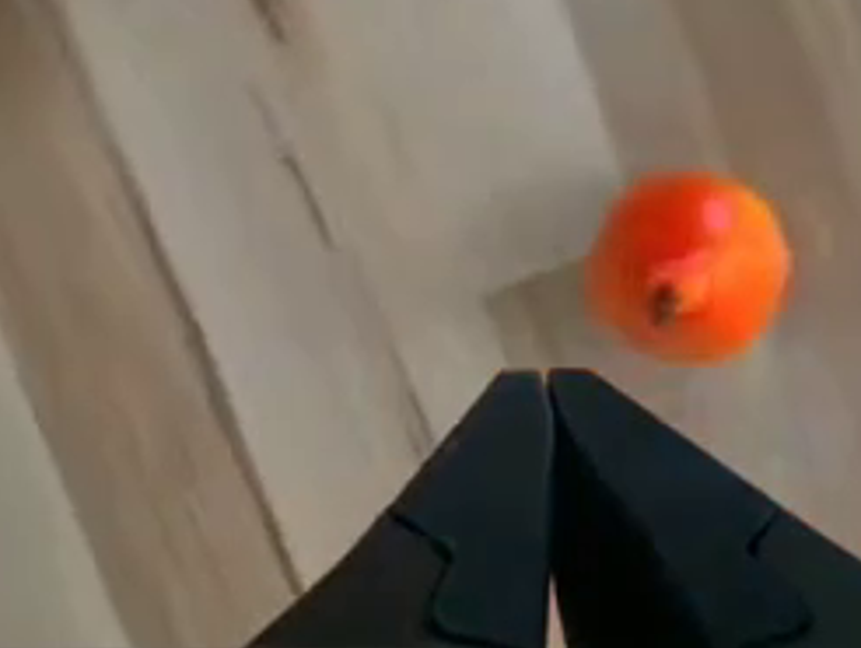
- the small orange-red fruit at (684, 267) distance to camera: 7 inches.
